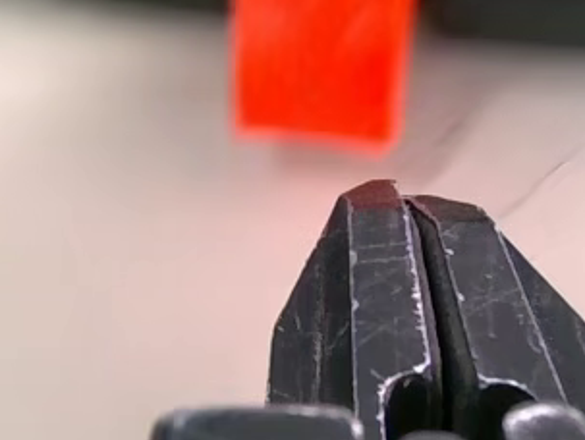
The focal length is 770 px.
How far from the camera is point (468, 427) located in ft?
0.206

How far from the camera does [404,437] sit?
2.50 inches

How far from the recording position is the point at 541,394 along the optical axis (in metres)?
0.060

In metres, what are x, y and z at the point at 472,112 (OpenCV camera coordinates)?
(0.035, -0.021, 0.144)

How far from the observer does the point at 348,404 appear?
0.061 meters

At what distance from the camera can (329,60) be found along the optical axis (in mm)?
118

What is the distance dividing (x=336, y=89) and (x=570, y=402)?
0.233 feet

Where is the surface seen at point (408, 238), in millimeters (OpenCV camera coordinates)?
(12, 2, 77)

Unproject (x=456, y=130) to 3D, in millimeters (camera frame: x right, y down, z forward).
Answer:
(31, -17, 143)

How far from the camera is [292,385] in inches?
2.55

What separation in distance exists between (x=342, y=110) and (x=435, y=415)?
0.222ft

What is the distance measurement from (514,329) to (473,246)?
0.039ft

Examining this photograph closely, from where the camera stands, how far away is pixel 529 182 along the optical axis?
13.8cm

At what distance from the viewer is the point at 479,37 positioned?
13.4 cm

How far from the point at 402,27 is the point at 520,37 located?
0.097ft

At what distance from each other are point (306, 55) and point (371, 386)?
69 mm

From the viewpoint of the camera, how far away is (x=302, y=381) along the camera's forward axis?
65mm
